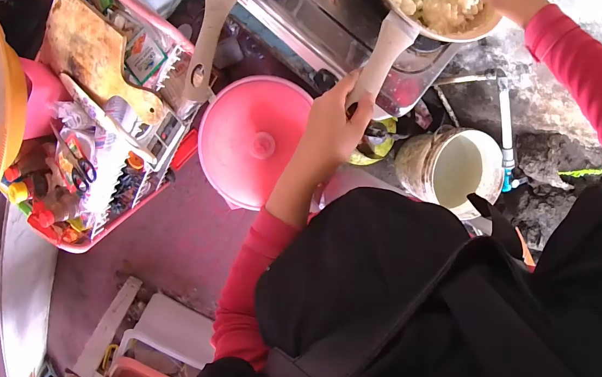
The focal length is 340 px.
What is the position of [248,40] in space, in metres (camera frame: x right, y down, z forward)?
(-0.225, -0.539, 1.183)

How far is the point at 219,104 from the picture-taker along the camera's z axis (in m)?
0.825

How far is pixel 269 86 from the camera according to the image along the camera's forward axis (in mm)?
817

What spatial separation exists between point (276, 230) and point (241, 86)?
22.46 inches

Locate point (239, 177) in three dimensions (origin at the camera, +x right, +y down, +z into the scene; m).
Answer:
(-0.151, -0.024, 0.817)

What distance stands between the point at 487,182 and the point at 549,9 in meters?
0.917

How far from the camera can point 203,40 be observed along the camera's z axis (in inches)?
15.75

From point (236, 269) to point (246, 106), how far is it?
54.2 centimetres

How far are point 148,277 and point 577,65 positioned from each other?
1.515 m

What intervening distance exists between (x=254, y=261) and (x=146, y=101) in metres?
0.376

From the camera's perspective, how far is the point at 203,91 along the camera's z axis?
40.4 cm

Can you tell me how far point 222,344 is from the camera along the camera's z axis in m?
0.321

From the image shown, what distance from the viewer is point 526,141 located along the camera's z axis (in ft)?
3.297

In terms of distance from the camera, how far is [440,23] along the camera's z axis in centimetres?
43.2

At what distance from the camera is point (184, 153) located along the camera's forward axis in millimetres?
1245

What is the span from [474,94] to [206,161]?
95.1 cm

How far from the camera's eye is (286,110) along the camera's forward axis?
0.805m

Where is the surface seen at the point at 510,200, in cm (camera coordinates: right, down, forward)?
(83.6, 7.2, 117.5)
